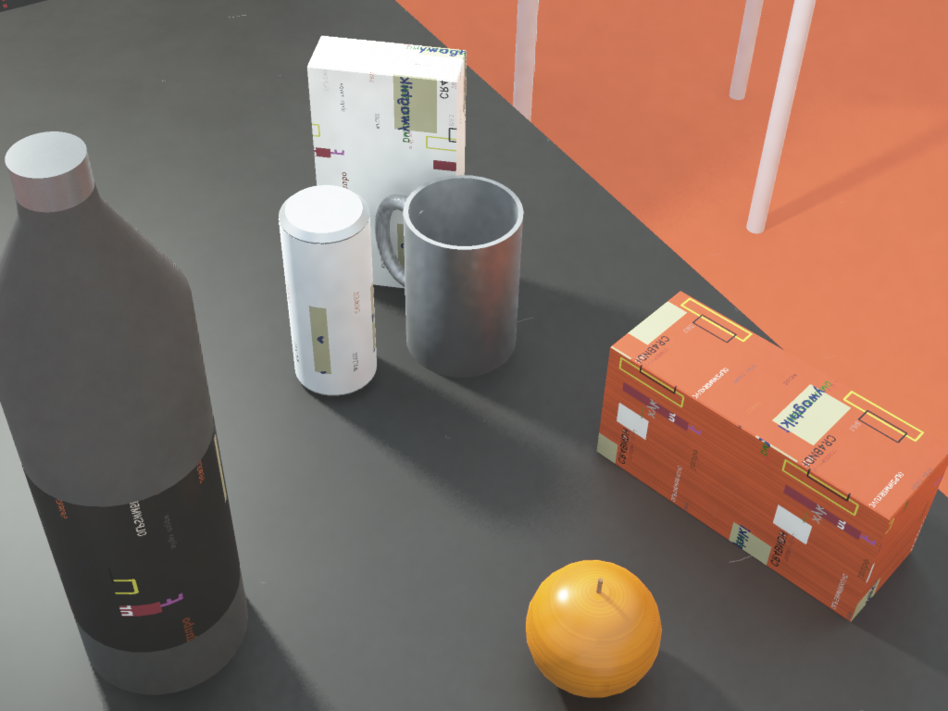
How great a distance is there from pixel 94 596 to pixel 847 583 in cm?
39.2

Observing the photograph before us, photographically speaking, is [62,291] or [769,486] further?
[769,486]

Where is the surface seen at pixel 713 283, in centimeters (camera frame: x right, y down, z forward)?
(36.2, -10.9, 195.6)

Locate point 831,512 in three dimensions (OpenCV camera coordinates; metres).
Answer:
(0.188, 0.082, 0.679)

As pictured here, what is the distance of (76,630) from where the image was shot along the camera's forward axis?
0.701 m

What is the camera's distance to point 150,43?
113.0cm

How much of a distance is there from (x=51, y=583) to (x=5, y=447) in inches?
4.45

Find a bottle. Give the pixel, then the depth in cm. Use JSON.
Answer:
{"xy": [116, 428], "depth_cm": 53.5}

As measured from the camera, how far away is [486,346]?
2.726 feet

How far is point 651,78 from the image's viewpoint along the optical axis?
2362 mm

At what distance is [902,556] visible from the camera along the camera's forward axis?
735mm

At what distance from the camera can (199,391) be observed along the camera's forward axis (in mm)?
569

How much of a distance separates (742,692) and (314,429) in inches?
11.96

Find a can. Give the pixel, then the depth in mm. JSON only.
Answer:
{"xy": [330, 288], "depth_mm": 762}

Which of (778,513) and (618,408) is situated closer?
(778,513)

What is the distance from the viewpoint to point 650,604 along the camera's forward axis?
0.657 m

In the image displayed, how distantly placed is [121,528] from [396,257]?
1.130 feet

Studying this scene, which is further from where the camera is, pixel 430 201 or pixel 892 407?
pixel 892 407

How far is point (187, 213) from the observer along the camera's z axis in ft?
3.157
